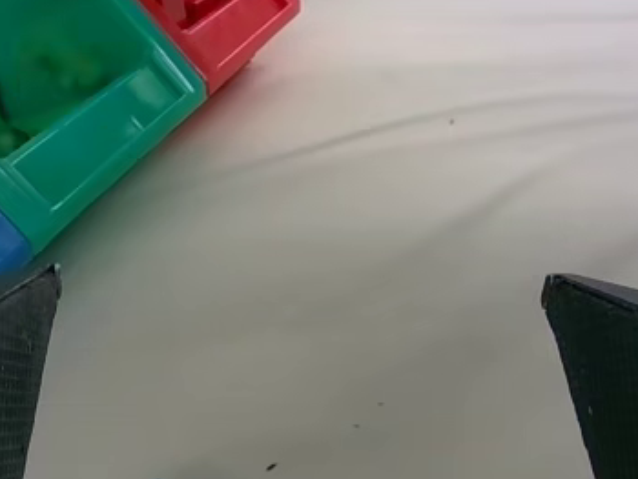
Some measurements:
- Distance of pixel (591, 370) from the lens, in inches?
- 3.7 inches
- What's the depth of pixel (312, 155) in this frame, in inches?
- 11.6 inches
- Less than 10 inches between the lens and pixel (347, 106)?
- no
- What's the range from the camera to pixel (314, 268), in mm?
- 232 millimetres
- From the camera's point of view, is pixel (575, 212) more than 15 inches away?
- no
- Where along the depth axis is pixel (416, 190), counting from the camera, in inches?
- 10.7 inches
